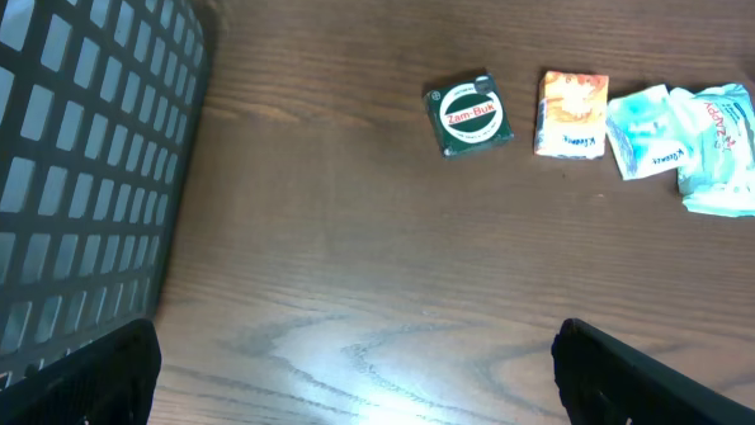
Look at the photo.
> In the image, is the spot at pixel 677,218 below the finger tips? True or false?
False.
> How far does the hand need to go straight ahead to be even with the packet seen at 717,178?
Roughly 0.24 m.
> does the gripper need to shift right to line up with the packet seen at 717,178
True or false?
true
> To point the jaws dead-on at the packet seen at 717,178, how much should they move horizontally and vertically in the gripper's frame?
Right 0.31 m, down 0.06 m.
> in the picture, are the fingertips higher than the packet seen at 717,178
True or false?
False.
